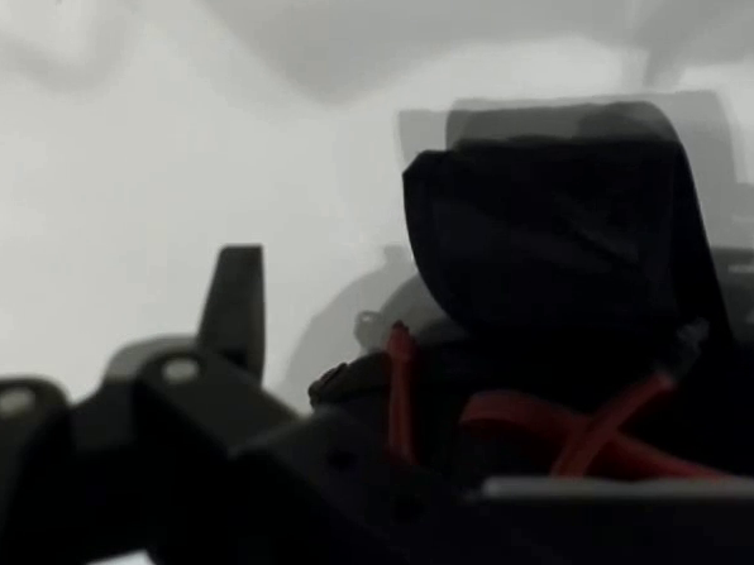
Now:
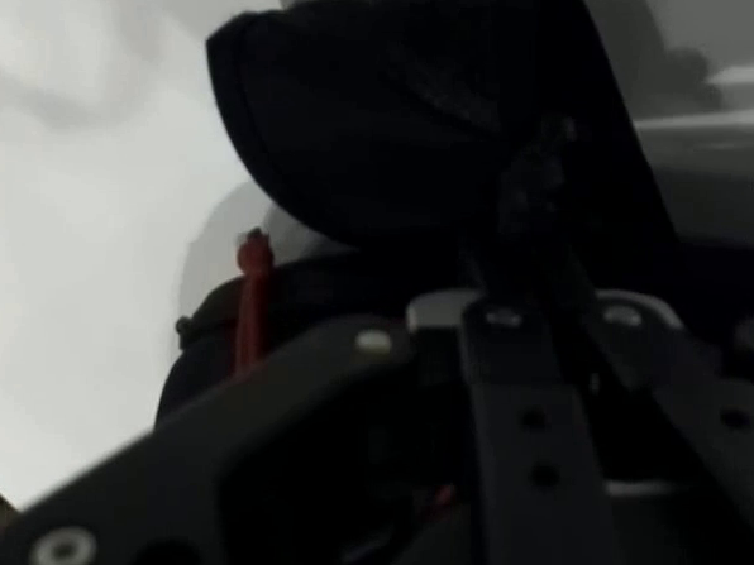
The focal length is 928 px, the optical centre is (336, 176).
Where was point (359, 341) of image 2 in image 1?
on the gripper
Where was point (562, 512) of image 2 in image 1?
on the gripper
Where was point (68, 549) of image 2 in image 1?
on the gripper
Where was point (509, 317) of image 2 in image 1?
on the gripper
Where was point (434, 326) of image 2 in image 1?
on the gripper
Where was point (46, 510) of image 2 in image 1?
on the gripper
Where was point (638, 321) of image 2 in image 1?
on the gripper
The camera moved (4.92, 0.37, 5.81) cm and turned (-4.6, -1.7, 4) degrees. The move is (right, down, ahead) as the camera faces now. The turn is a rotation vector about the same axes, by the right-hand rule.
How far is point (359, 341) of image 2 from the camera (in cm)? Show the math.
Match in image 1: it moves with the camera, so can't triangulate
Estimated depth ~ 11.9 cm
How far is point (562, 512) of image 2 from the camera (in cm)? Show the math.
Match in image 1: it moves with the camera, so can't triangulate
Estimated depth ~ 8.3 cm
